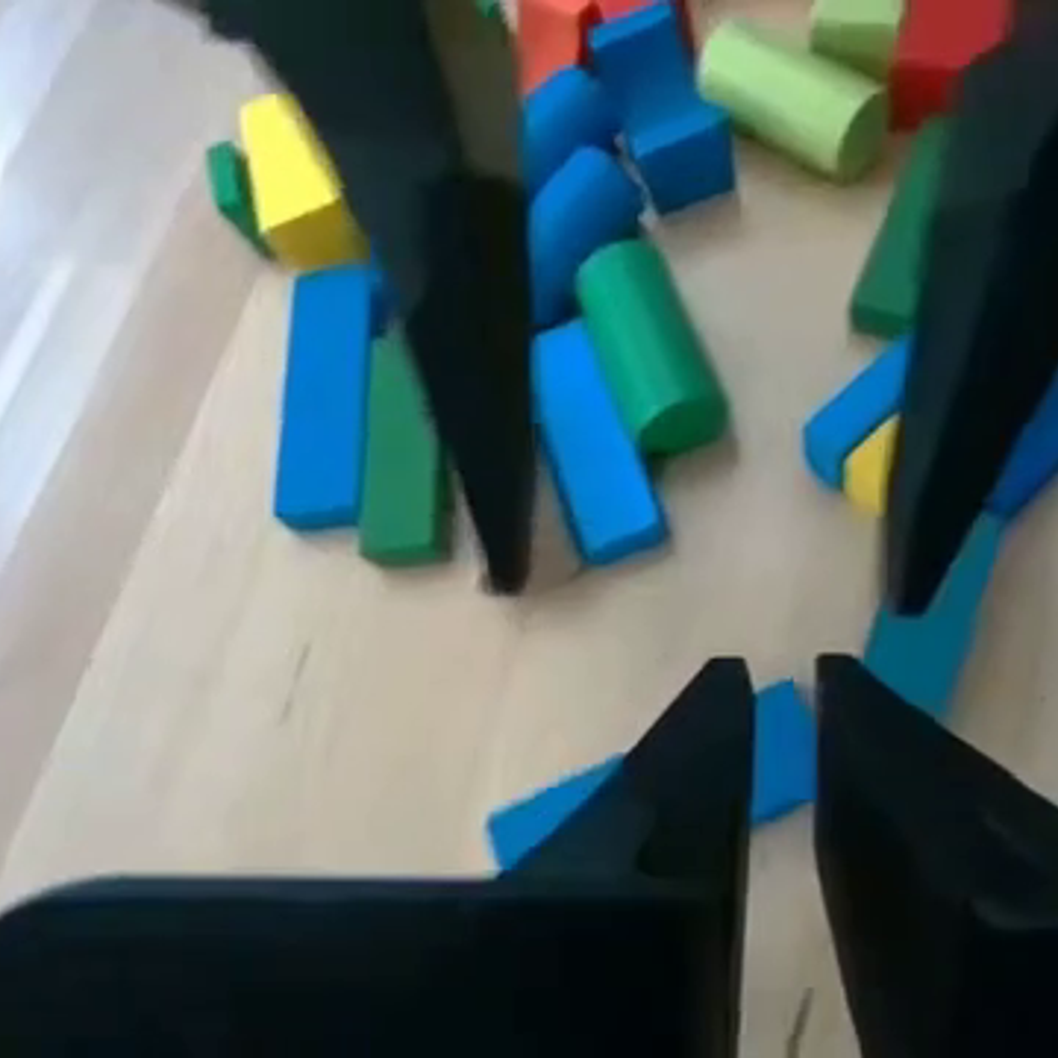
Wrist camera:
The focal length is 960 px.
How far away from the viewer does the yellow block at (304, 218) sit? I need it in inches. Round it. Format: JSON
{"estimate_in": 12}

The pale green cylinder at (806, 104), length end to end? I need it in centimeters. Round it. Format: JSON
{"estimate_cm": 7}

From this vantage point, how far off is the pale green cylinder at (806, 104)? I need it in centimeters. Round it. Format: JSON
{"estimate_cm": 30}

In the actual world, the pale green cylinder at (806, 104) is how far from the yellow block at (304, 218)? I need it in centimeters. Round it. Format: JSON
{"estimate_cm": 17}

